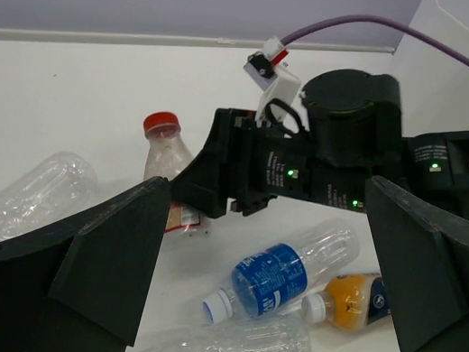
The estimated width of the white cap at (217, 307) is 2.8 centimetres.
For the blue-labelled bottle at (271, 277), the width is 6.1 centimetres.
The camera sees the white cap at (217, 307) at a depth of 36.8 centimetres.
The camera sees the blue-labelled bottle at (271, 277) at a depth of 38.9 centimetres.
The direct distance between the white cap at (217, 307) and the blue-labelled bottle at (271, 277) works out to 6.4 centimetres.
